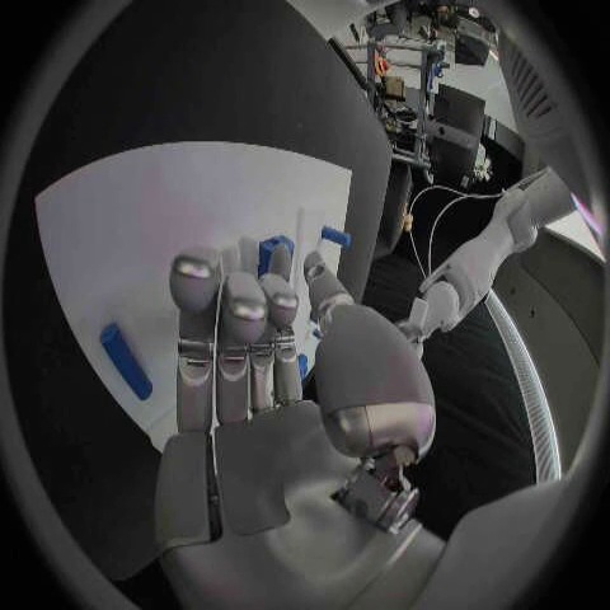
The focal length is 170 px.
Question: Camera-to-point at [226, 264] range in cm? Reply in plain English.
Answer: The distance from the camera to the point at [226, 264] is 13.9cm.

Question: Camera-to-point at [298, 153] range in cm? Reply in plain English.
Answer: The distance from the camera to the point at [298, 153] is 16.5cm.

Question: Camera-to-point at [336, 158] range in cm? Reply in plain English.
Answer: The distance from the camera to the point at [336, 158] is 22.5cm.

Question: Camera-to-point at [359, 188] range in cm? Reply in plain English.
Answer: The distance from the camera to the point at [359, 188] is 33.4cm.

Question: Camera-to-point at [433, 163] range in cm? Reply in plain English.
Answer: The distance from the camera to the point at [433, 163] is 77.1cm.

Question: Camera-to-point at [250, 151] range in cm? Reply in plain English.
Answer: The distance from the camera to the point at [250, 151] is 11.9cm.

